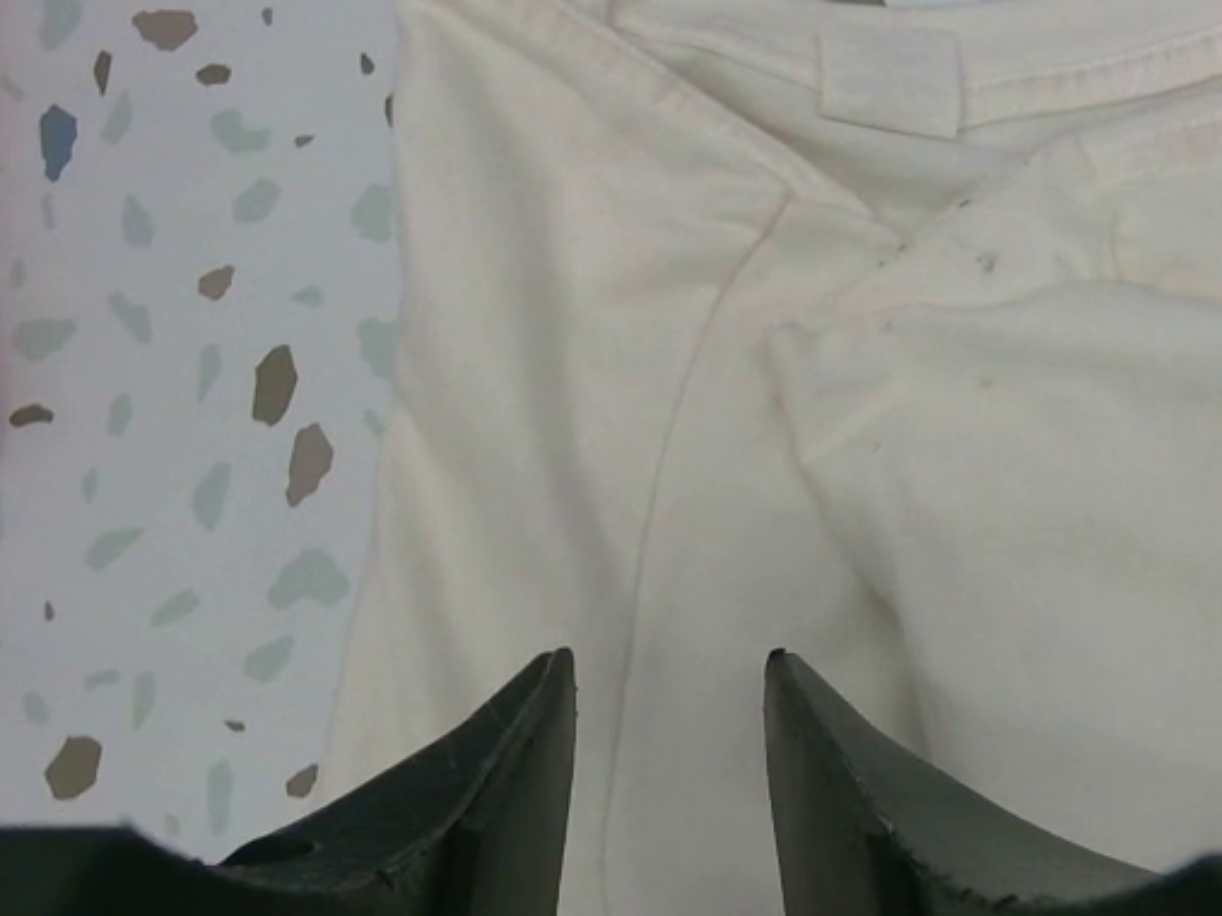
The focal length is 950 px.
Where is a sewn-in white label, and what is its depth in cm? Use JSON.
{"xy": [888, 78], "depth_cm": 21.2}
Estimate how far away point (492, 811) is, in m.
0.085
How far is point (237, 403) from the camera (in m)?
0.240
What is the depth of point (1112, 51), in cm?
20.2
